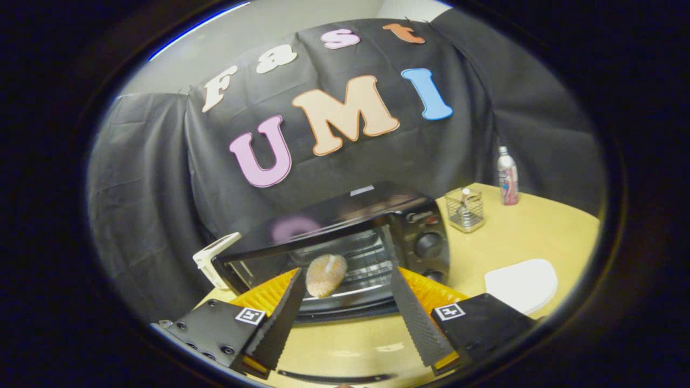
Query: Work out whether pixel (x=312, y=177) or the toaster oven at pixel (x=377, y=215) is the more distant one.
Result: pixel (x=312, y=177)
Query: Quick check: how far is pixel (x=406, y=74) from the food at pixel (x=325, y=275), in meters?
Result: 0.848 m
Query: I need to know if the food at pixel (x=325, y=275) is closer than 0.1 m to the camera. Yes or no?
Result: no
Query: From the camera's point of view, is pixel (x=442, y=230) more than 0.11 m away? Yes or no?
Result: yes
